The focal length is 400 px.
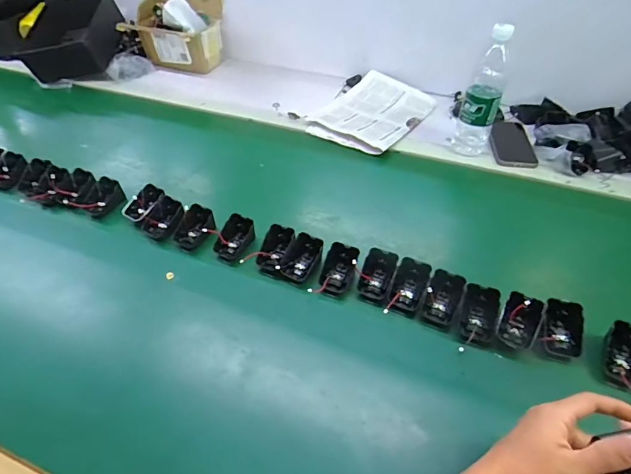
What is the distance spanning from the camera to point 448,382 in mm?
459

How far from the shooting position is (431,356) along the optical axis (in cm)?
47.8

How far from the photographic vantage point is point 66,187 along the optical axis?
708mm

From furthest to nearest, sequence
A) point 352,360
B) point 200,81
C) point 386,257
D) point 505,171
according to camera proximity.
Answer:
point 200,81 > point 505,171 > point 386,257 > point 352,360

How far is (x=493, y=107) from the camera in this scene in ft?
2.314

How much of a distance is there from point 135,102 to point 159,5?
268 millimetres

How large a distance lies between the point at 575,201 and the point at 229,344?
62.3 centimetres

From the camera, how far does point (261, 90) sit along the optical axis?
98.4cm

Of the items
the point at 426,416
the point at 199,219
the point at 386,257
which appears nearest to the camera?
the point at 426,416

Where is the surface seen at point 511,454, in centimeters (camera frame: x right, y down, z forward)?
(16.4, 18.1, 33.0)

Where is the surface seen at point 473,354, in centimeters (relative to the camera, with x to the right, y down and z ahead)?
(19.3, 14.4, 48.4)

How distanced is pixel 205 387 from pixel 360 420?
18.5 centimetres

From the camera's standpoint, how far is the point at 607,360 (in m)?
0.475

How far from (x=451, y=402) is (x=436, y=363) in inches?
1.80

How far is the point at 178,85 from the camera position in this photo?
3.338 feet

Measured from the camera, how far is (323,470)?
42.2 cm

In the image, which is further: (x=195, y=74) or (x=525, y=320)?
(x=195, y=74)

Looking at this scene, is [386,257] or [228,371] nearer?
[228,371]

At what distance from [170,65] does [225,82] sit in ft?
0.613

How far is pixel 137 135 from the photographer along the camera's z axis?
3.212ft

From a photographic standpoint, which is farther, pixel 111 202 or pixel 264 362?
pixel 111 202

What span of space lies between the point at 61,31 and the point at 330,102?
80.0cm

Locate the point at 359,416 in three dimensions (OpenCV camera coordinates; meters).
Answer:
(0.050, 0.203, 0.452)
